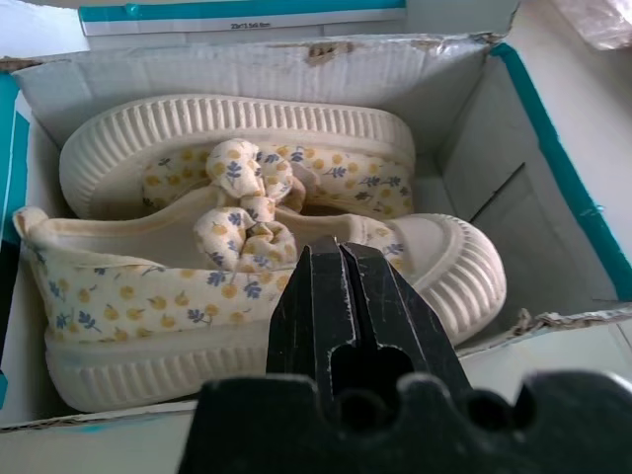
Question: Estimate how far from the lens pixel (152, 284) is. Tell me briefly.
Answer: Maybe 13.6 cm.

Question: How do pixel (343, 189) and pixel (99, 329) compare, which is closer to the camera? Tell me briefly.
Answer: pixel (99, 329)

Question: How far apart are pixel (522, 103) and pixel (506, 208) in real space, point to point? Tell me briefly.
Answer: About 5.1 cm apart.

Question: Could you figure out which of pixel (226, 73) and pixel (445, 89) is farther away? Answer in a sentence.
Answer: That's pixel (445, 89).

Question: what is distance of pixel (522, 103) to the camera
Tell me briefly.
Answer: Looks like 18.0 cm.

